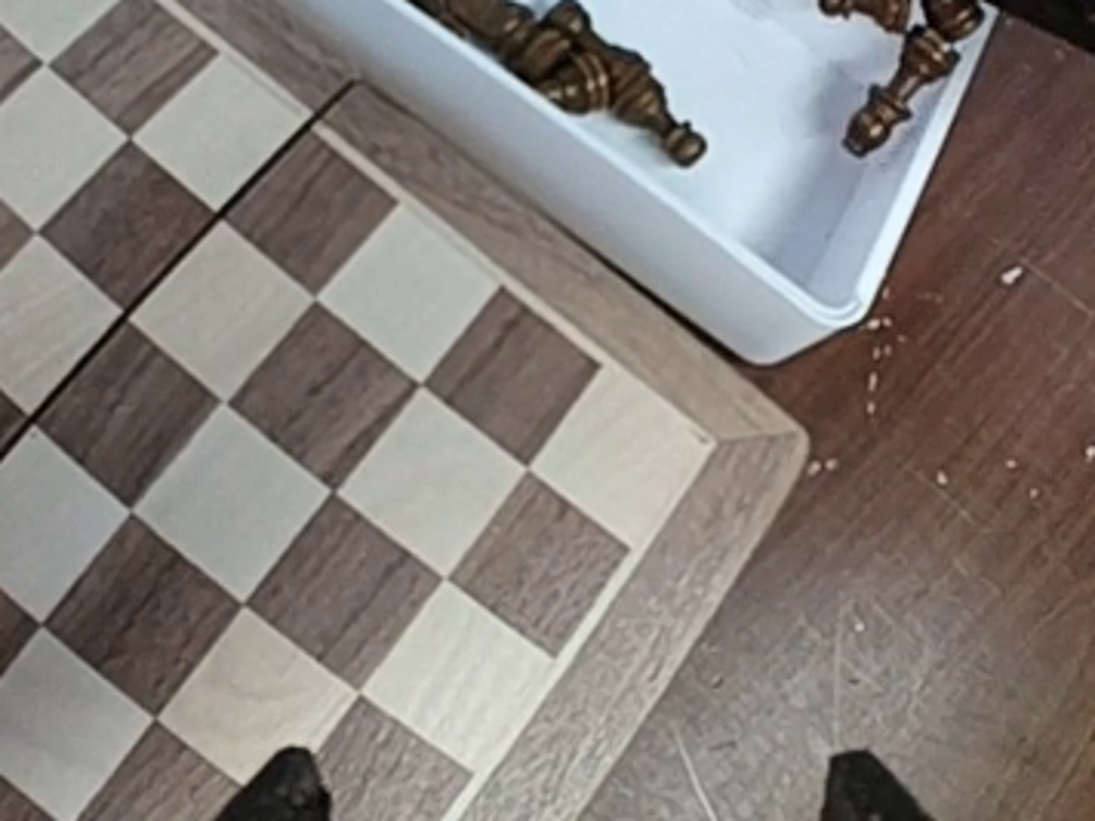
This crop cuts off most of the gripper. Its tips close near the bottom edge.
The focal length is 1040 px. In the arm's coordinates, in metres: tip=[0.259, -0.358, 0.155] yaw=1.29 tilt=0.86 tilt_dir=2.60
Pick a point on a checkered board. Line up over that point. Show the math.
Checkered board: at (143, 425)
Spot straight below the gripper: (406, 736)
Error right in the image ≈ -0.059 m
Error up in the image ≈ 0.060 m
Image right, in the arm's axes = (cos(yaw), sin(yaw)) = (cos(1.29), sin(1.29)) = (0.277, 0.961)
Image up, in the arm's axes = (-sin(yaw), cos(yaw)) = (-0.961, 0.277)
Move = error right · image right + error up · image up = -0.059 · (0.277, 0.961) + 0.060 · (-0.961, 0.277) = (-0.074, -0.040) m
Target = tip + move = (0.259, -0.358) + (-0.074, -0.040) = (0.185, -0.398) m
Length of the move = √((-0.074)² + (-0.040)²) = 0.084 m
Lined up already (within 0.02 m)? 0.084 ≥ 0.02, so no
